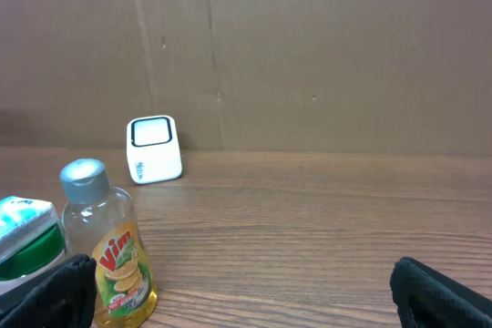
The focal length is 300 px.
Prompt: How far forward until the jaws are level with the bottle @ (99, 221), in cm?
Response: 11.9 cm

Prompt: Lateral offset direction of the bottle @ (99, 221) relative to the TCP: left or right?
Response: left

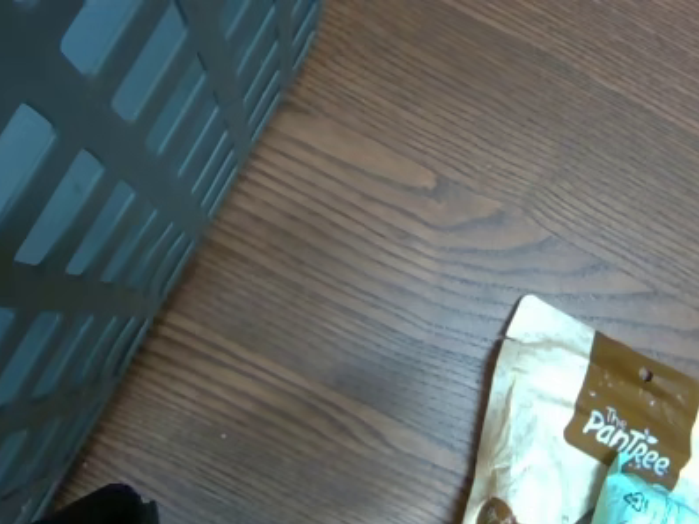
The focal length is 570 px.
Prompt: How far forward until the jaws are level with the crinkled beige snack pouch @ (590, 405), in cm?
Response: 16.3 cm

Prompt: Lateral offset direction of the crinkled beige snack pouch @ (590, 405) relative to the TCP: left or right?
Response: right

